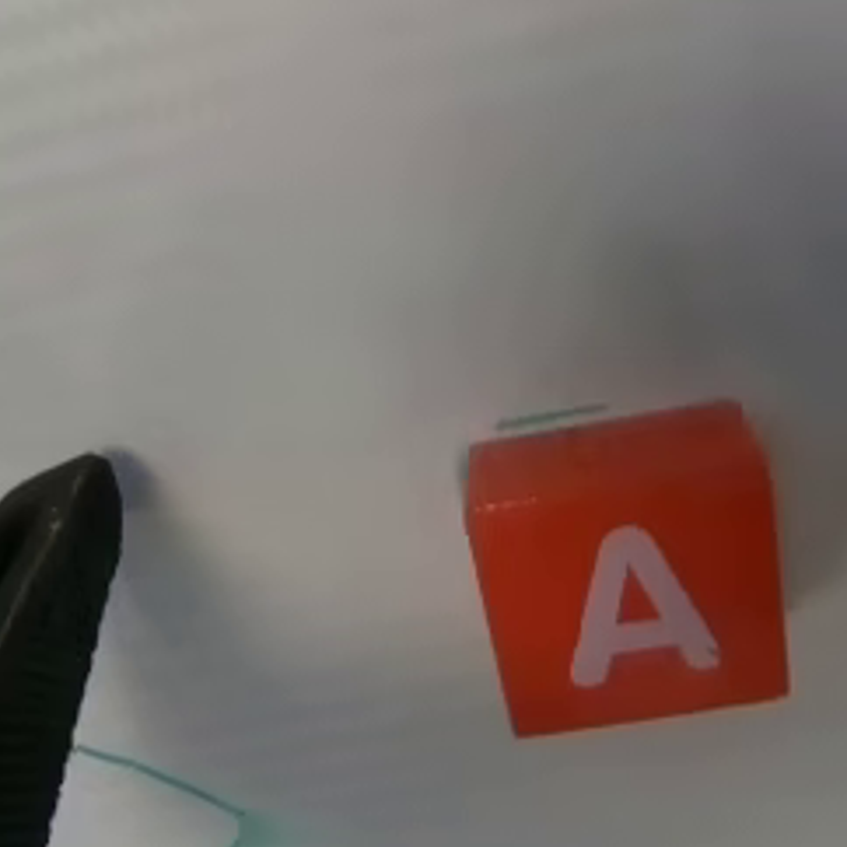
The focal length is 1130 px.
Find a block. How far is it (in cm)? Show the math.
Pixel: (621, 509)
Opposite edges: (605, 420), (655, 714)
Apparent span = sqrt((655 - 605)**2 + (714 - 420)**2) = 298 px
Real span ~ 3.0 cm
Distance from the camera = focal length * real span / apparent span = 1130 * 3.0 / 298 = 11.4 cm
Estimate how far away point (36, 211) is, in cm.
11.0
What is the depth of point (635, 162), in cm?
10.7
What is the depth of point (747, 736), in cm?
13.8
